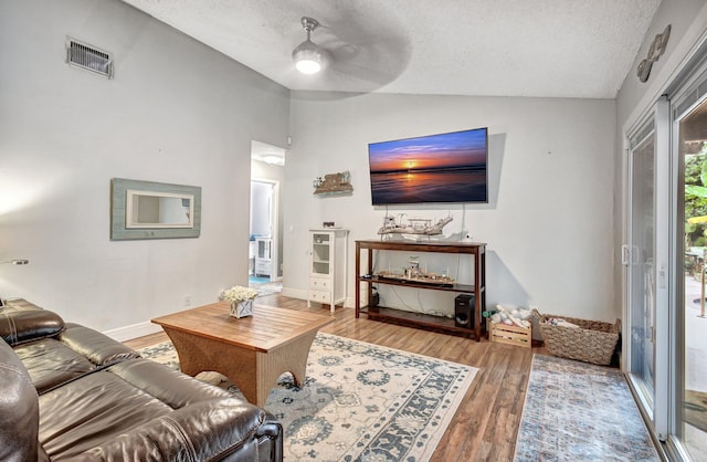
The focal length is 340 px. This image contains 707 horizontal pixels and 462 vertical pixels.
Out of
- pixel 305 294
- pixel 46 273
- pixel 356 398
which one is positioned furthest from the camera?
pixel 305 294

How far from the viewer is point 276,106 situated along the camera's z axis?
16.9 ft

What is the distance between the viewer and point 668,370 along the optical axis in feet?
5.95

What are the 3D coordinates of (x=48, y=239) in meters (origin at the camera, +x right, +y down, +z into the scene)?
(-2.64, 0.07, 2.91)

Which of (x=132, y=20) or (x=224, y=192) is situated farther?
(x=224, y=192)

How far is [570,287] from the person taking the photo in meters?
3.41

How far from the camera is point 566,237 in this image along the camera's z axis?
344cm

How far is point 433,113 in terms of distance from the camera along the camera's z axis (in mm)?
4188

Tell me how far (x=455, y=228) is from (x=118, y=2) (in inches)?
167

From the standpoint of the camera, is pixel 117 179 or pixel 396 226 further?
pixel 396 226

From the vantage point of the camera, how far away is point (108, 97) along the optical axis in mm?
3264

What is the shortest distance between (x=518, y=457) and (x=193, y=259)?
3.73m

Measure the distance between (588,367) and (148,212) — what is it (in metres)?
4.44

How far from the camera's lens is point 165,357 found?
2.91 m

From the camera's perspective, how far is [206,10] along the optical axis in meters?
3.28

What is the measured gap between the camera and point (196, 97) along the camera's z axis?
4.04 metres

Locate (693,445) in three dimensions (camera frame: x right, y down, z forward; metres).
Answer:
(1.63, 1.03, 1.61)

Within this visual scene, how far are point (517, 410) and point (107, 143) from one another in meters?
4.13

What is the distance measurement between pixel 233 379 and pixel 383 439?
97 centimetres

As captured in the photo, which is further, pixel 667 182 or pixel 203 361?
pixel 203 361

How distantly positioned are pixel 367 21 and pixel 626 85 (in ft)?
7.11

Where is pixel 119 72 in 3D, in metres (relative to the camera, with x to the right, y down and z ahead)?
(-2.32, -1.58, 3.35)

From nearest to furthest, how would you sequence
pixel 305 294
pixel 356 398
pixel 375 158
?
pixel 356 398 < pixel 375 158 < pixel 305 294
